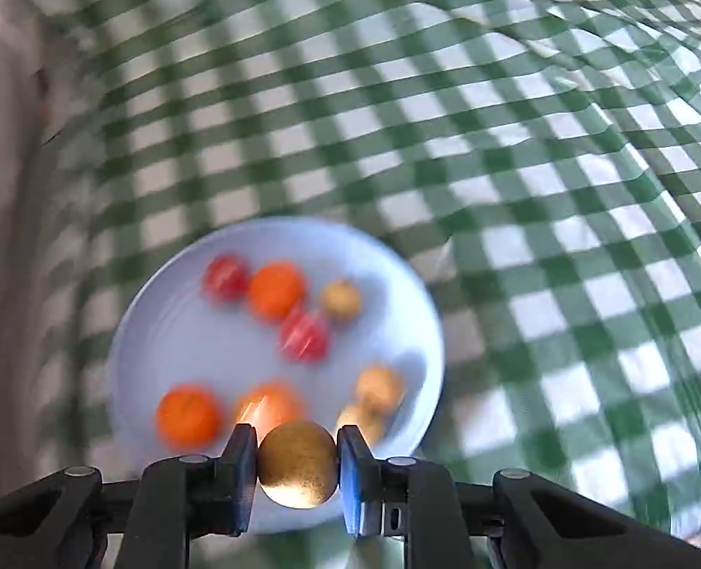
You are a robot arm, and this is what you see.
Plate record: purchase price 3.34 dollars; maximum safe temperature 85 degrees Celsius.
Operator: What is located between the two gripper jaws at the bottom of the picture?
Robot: A round yellowish-brown item, possibly a fruit
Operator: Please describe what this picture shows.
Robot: A gripper holds a small round yellowish-brown item above a pale plate of red, orange and brownish round items on a green and white checked cloth.
Operator: So how far is the green-checked cloth at (455,54) from the small round brownish fruit at (297,464) in centimetres?
Robot: 46
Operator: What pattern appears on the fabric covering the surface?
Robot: Green and white checks
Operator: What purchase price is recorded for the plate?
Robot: The recorded purchase price of the plate is 3.34 dollars.
